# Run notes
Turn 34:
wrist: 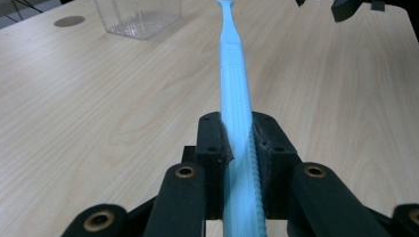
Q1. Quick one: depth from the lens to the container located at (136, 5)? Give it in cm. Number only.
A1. 31.2

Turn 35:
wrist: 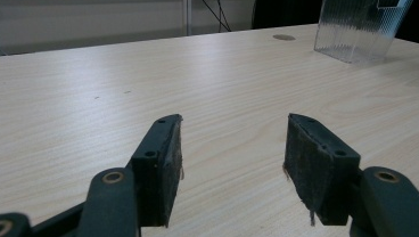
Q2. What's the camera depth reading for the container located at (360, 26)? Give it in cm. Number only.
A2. 35.8

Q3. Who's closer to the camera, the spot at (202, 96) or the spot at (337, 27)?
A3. spot at (202, 96)

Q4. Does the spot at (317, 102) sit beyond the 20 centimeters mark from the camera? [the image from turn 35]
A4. Yes

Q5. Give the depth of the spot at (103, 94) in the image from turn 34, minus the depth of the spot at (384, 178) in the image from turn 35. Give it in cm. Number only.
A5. 19.4

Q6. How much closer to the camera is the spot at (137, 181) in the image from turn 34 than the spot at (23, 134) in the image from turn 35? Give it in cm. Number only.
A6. 3.0

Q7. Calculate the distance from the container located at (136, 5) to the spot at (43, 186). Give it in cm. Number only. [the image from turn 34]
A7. 23.5

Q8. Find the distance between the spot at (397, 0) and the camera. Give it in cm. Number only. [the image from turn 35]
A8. 38.8

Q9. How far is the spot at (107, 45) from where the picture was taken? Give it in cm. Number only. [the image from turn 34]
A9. 34.4

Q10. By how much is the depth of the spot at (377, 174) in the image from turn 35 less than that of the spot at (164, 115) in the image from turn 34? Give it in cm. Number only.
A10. 16.6

